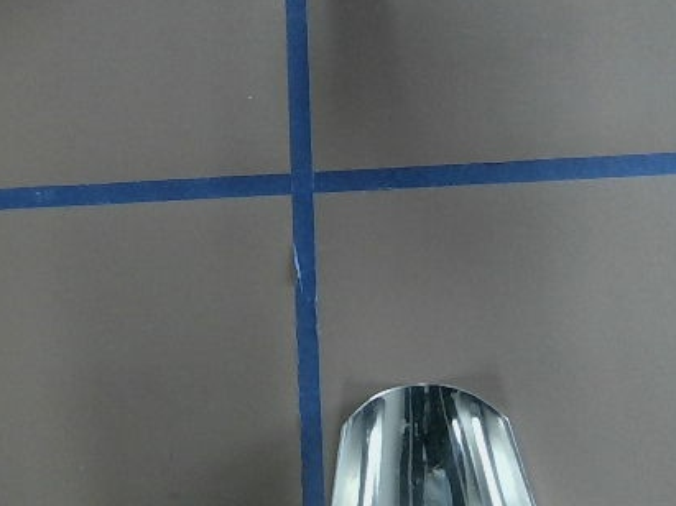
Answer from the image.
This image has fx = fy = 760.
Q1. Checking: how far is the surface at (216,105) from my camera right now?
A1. 35.5cm

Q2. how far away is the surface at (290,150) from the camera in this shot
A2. 35.2cm

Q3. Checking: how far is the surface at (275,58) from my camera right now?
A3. 35.5cm

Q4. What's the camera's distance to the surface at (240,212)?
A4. 35.1cm

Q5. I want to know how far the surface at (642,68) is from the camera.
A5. 34.4cm

